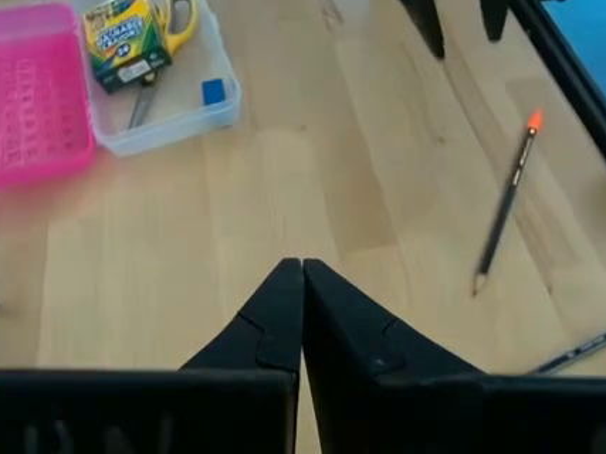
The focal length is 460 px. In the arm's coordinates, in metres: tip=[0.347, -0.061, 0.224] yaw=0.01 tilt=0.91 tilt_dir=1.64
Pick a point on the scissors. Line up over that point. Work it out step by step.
Scissors: pixel (178, 33)
Where the gripper would land: (305, 416)
Error right in the image ≈ -0.115 m
Error up in the image ≈ 0.376 m
Image right, in the arm's axes = (cos(yaw), sin(yaw)) = (cos(0.01), sin(0.01)) = (1.000, 0.010)
Image up, in the arm's axes = (-sin(yaw), cos(yaw)) = (-0.010, 1.000)
Move = error right · image right + error up · image up = -0.115 · (1.000, 0.010) + 0.376 · (-0.010, 1.000) = (-0.119, 0.375) m
New position = tip + move = (0.347, -0.061) + (-0.119, 0.375) = (0.228, 0.314) m
Distance to move = √((-0.119)² + 0.375²) = 0.393 m
Lined up already (within 0.02 m)? 0.393 ≥ 0.02, so no
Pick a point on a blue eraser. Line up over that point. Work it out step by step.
Blue eraser: pixel (213, 85)
Where the gripper would land: (305, 416)
Error right in the image ≈ -0.071 m
Error up in the image ≈ 0.289 m
Image right, in the arm's axes = (cos(yaw), sin(yaw)) = (cos(0.01), sin(0.01)) = (1.000, 0.010)
Image up, in the arm's axes = (-sin(yaw), cos(yaw)) = (-0.010, 1.000)
Move = error right · image right + error up · image up = -0.071 · (1.000, 0.010) + 0.289 · (-0.010, 1.000) = (-0.074, 0.288) m
New position = tip + move = (0.347, -0.061) + (-0.074, 0.288) = (0.273, 0.227) m
Distance to move = √((-0.074)² + 0.288²) = 0.297 m
Lined up already (within 0.02 m)? 0.297 ≥ 0.02, so no
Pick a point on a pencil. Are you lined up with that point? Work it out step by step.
Pencil: pixel (534, 122)
Where the gripper would land: (305, 416)
Error right in the image ≈ 0.212 m
Error up in the image ≈ 0.228 m
Image right, in the arm's axes = (cos(yaw), sin(yaw)) = (cos(0.01), sin(0.01)) = (1.000, 0.010)
Image up, in the arm's axes = (-sin(yaw), cos(yaw)) = (-0.010, 1.000)
Move = error right · image right + error up · image up = 0.212 · (1.000, 0.010) + 0.228 · (-0.010, 1.000) = (0.210, 0.230) m
New position = tip + move = (0.347, -0.061) + (0.210, 0.230) = (0.557, 0.169) m
Distance to move = √(0.210² + 0.230²) = 0.311 m
Lined up (within 0.02 m)? 0.311 ≥ 0.02, so no
